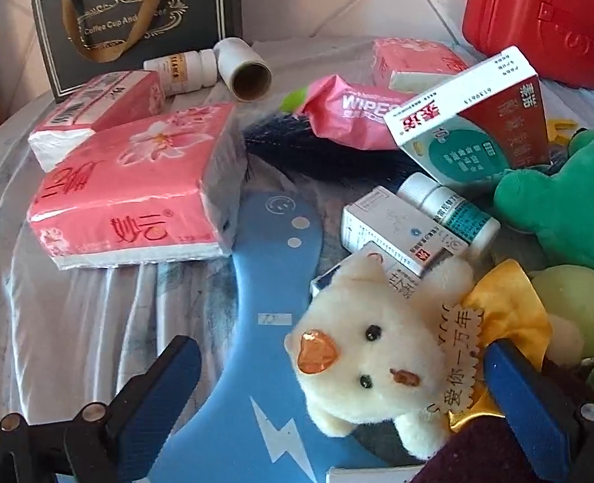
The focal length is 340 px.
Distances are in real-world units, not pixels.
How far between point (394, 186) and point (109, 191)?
0.530 ft

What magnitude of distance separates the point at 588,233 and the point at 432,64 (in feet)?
0.70

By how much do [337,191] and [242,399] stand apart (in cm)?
14.1

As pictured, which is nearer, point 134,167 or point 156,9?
point 134,167

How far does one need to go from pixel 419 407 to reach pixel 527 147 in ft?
0.49

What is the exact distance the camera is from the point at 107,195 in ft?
0.46

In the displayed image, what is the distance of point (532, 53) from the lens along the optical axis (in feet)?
1.17

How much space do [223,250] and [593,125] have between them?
0.49 metres

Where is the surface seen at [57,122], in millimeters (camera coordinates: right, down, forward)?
(-201, -96, 220)

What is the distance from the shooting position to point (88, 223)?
14.8 centimetres

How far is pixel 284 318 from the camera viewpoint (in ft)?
0.49

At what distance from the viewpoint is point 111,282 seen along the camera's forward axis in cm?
17.5

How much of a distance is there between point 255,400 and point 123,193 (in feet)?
0.35

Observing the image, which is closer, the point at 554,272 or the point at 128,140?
the point at 554,272

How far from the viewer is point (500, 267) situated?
103mm

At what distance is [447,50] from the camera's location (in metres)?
0.30

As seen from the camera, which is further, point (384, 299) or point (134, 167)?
point (134, 167)

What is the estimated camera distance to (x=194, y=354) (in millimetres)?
103

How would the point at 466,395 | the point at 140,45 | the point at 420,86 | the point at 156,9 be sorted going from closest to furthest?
the point at 466,395 < the point at 420,86 < the point at 156,9 < the point at 140,45

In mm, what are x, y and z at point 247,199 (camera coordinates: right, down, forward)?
(-31, -26, 210)

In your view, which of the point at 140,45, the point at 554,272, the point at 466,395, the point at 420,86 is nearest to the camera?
the point at 466,395

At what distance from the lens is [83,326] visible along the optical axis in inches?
6.19

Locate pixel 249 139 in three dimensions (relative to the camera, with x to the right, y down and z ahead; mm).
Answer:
(-36, -75, 244)
